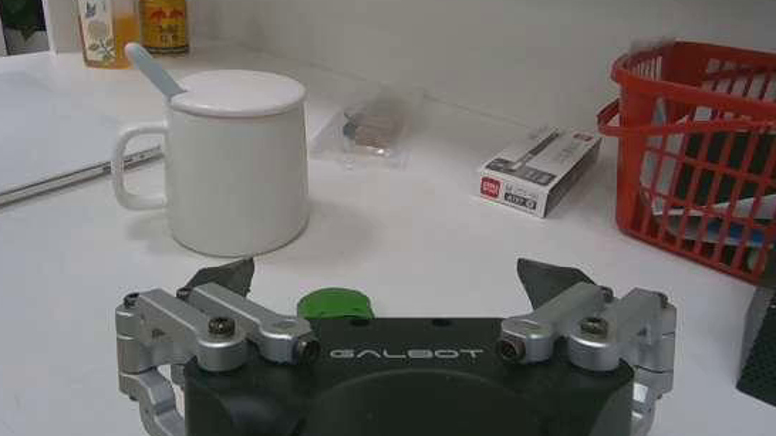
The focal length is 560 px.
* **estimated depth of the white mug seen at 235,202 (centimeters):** 32.8
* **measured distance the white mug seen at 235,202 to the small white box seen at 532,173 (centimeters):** 22.7
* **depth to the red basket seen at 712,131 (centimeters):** 31.2
